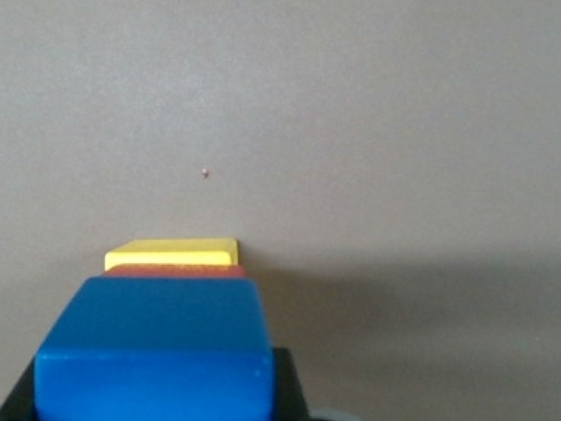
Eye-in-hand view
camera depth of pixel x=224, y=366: 12 centimeters
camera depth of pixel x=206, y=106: 27 centimeters
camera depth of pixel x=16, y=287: 28 centimeters
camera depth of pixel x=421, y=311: 28 centimeters
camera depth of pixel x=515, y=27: 27 centimeters
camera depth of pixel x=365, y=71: 28 centimeters
